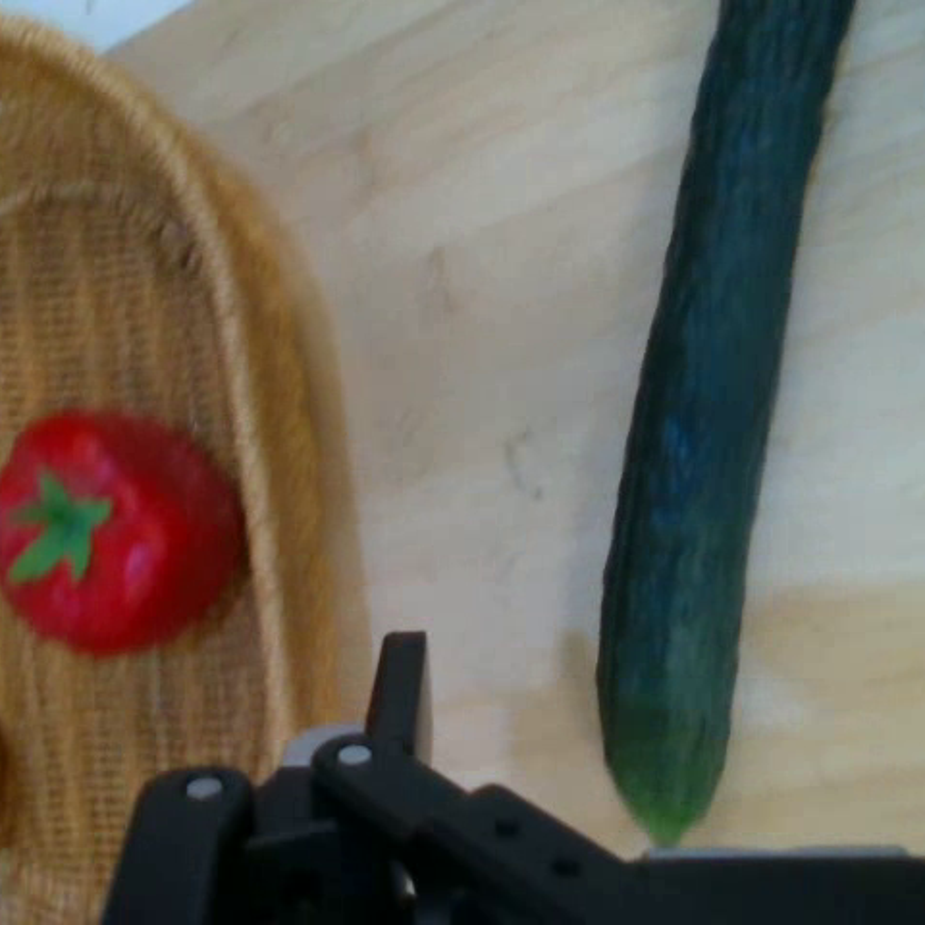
[INFO] width of the tomato: 3.1 inches
[INFO] the tomato near x=108, y=530 to the cucumber near x=715, y=386 straight line: 7.3 inches
[INFO] camera depth of the cucumber: 12.5 inches
